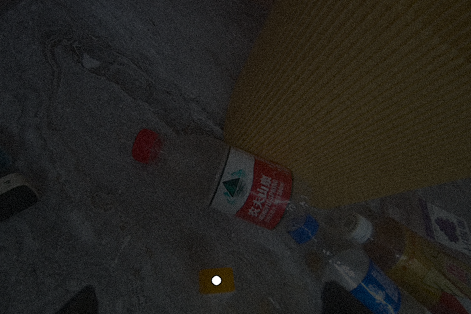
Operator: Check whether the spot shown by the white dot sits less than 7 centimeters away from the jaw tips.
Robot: nope
